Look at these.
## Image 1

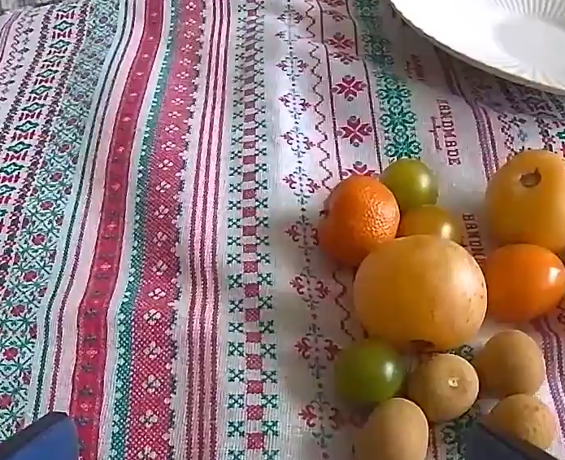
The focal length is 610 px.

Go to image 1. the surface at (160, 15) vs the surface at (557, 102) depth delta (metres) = 0.060
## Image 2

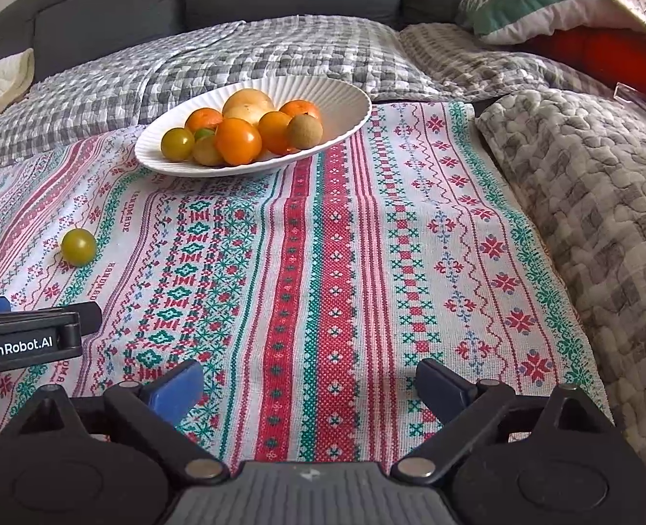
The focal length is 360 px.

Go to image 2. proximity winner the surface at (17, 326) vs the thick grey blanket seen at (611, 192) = surface at (17, 326)
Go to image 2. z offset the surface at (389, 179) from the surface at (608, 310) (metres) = 0.108
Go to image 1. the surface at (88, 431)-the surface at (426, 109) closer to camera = surface at (88, 431)
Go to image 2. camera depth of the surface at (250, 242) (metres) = 0.226
